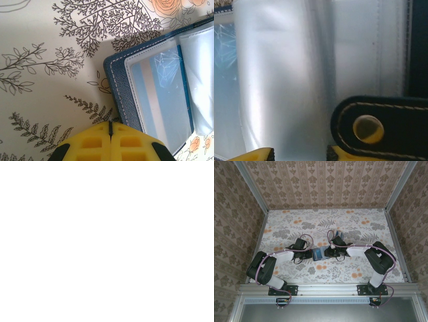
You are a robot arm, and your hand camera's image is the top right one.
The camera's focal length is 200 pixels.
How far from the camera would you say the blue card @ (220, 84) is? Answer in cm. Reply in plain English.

The blue card @ (220, 84) sits about 12.9 cm away.

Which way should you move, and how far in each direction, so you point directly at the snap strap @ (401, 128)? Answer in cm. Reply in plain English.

Move 3.0 cm right and 3.2 cm up.

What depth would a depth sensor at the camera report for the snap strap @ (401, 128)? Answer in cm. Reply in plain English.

Around 6.2 cm.

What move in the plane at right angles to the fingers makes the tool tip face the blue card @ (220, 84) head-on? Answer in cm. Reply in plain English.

5.1 cm left and 1.4 cm up, then it's aligned.

